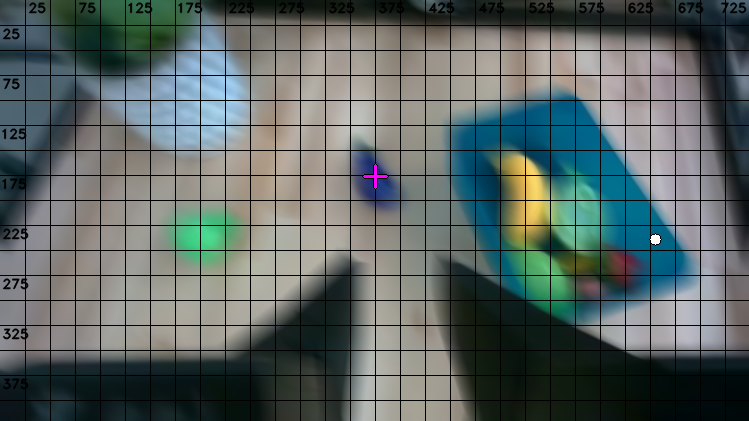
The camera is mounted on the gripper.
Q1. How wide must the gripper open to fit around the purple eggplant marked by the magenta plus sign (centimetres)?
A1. Approximately 3.2 centimetres

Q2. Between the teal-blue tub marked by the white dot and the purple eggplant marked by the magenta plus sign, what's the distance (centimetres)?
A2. Approximately 23.8 centimetres

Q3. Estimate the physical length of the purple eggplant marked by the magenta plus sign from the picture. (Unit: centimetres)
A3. Approximately 6.3 centimetres

